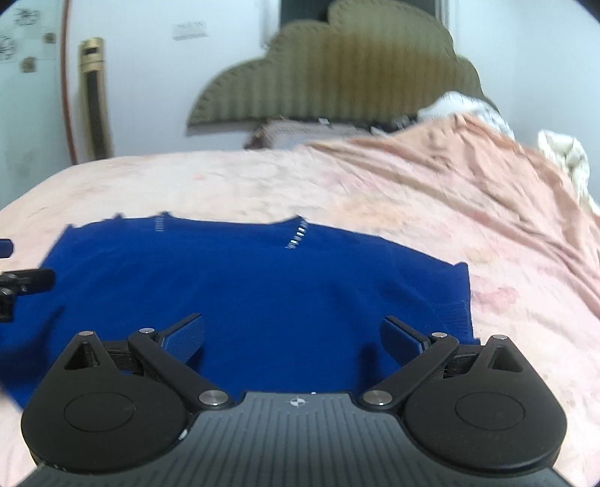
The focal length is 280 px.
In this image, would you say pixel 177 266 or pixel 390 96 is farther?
pixel 390 96

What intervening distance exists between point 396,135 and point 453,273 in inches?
21.67

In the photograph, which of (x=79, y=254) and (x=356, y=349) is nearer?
(x=356, y=349)

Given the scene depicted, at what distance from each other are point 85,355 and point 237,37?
151.1 centimetres

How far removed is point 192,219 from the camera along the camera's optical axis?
1.119ft

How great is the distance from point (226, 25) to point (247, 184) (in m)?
1.204

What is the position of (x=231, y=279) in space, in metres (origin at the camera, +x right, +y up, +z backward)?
(-0.060, -0.025, -0.246)

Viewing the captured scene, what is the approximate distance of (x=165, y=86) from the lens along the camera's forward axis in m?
1.120

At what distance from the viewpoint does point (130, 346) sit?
0.255 feet

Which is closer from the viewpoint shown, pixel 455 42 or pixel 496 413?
pixel 496 413

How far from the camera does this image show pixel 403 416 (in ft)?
0.167

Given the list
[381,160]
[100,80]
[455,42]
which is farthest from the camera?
[455,42]

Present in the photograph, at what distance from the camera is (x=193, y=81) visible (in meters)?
1.142

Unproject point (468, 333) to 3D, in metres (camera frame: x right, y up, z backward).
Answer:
(0.131, -0.063, -0.180)

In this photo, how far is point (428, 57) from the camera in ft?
3.969

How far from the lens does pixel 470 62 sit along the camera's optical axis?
1.244 metres

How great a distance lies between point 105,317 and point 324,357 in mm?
184

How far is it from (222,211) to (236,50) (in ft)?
4.019

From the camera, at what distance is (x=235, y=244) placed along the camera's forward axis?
0.293m

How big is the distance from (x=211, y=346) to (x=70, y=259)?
0.229 meters

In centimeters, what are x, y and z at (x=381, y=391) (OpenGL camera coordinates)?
(2.0, -3.4, -6.0)

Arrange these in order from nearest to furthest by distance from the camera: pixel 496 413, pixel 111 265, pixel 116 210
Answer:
pixel 496 413 < pixel 111 265 < pixel 116 210

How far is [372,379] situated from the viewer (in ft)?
0.533
